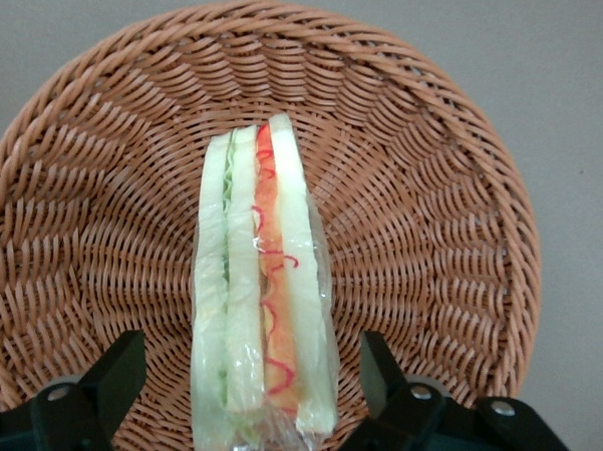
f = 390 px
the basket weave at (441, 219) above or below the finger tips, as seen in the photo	above
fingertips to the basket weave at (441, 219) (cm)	right: 10.3, up: 3.9, forward: 6.8
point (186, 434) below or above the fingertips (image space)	below
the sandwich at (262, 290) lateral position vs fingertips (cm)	right: 0.4
